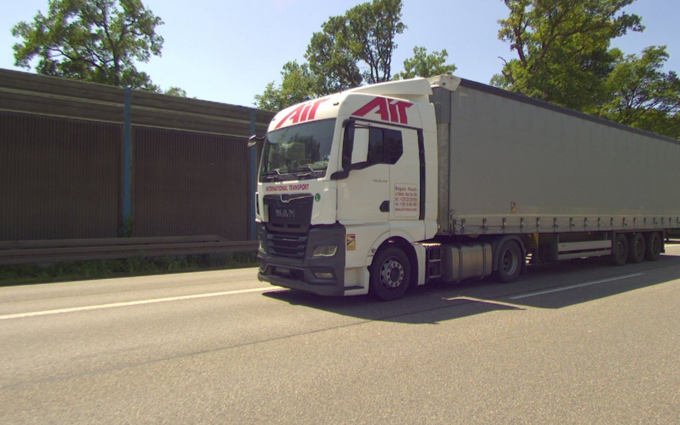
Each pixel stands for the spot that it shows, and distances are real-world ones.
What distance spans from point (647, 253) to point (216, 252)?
43.0 ft

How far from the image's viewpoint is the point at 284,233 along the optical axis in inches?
359

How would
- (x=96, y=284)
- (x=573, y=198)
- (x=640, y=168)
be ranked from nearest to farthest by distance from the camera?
(x=96, y=284) → (x=573, y=198) → (x=640, y=168)

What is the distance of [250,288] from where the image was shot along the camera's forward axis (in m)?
9.95

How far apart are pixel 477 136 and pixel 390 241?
266cm

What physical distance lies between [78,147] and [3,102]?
1904mm

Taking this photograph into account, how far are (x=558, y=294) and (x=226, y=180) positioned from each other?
10676 mm

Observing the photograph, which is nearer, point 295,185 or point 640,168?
point 295,185

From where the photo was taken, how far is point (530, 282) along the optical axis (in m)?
10.8

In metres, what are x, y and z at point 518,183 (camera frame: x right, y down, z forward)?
(3.91, -0.60, 10.90)

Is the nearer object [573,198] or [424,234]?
[424,234]

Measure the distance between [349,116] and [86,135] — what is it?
29.3 ft

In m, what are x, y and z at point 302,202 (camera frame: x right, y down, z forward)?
(-0.64, -0.17, 8.63)

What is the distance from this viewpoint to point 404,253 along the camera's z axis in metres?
8.80

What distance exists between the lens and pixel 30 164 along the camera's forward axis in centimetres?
1285

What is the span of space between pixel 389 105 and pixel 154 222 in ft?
29.3

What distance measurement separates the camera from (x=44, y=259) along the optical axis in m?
11.7

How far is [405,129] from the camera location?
883 centimetres

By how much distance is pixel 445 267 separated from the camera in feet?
31.3

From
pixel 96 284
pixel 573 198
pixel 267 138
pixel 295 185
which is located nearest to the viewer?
pixel 295 185

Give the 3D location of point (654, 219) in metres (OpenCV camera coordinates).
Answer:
(9.99, 0.21, 15.74)

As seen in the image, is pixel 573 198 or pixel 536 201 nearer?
pixel 536 201

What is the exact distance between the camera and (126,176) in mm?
14351
